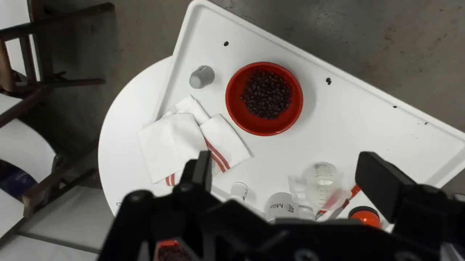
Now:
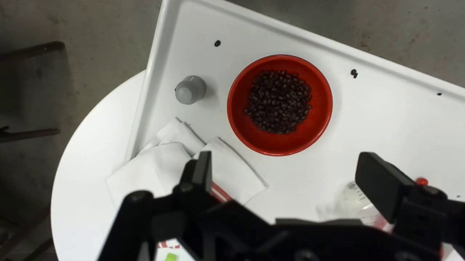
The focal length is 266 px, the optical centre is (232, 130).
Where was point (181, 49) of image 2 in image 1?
[199, 44]
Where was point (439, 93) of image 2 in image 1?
[394, 106]
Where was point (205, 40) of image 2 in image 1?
[217, 40]
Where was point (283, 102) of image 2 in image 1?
[269, 96]
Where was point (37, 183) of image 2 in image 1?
[85, 123]
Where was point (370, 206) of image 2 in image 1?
[329, 183]
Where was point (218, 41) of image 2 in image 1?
[227, 42]
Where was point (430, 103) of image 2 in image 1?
[386, 112]
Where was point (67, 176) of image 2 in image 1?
[111, 125]
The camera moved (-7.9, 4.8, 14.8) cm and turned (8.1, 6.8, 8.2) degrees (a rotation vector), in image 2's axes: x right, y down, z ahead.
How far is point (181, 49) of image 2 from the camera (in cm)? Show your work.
Same point in image 1: (199, 44)
Lens distortion: small
Corrected for the turn = (199, 44) rotated by (-8.1, -6.8, -8.2) degrees = (159, 90)
Parallax in y = 90 - 49 = 41 px
Pixels from centre = 90 - 130 = -40 px
Depth = (focal length · move down - pixels from centre · move ahead) / parallax = (266 · 4.8 - (-40) · 14.8) / 41 = (1276.8 - (-592)) / 41 = 1868.8 / 41 = 45.6 cm
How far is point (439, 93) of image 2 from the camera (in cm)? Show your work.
Same point in image 1: (394, 106)
Lens distortion: small
Corrected for the turn = (394, 106) rotated by (-8.1, -6.8, -8.2) degrees = (350, 125)
Parallax in x = 350 - 439 = -89 px
Pixels from centre = 350 - 232 = 118 px
Depth = (focal length · move right - pixels from centre · move ahead) / parallax = (266 · (-7.9) - 118 · 14.8) / (-89) = (-2101.4 - 1746.4) / (-89) = -3847.8 / (-89) = 43.2 cm
